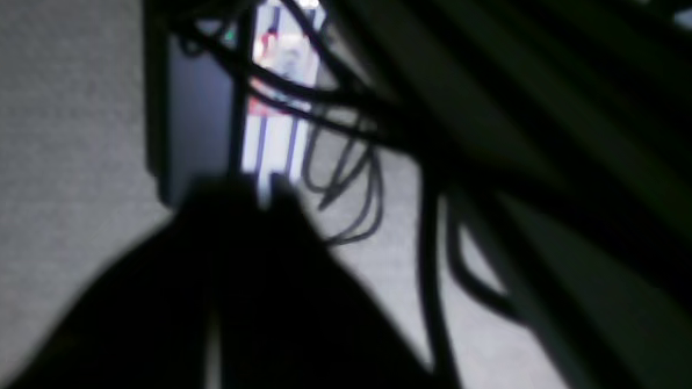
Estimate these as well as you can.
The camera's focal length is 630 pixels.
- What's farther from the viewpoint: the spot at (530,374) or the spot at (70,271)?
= spot at (530,374)
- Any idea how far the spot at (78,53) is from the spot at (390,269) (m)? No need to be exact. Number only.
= 0.46
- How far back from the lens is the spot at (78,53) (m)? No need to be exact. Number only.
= 0.59
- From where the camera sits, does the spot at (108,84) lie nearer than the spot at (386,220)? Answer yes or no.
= Yes.
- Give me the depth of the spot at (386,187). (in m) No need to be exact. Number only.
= 0.76
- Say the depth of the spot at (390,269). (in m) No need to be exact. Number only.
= 0.84
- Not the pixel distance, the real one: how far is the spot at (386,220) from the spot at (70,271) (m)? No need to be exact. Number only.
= 0.39
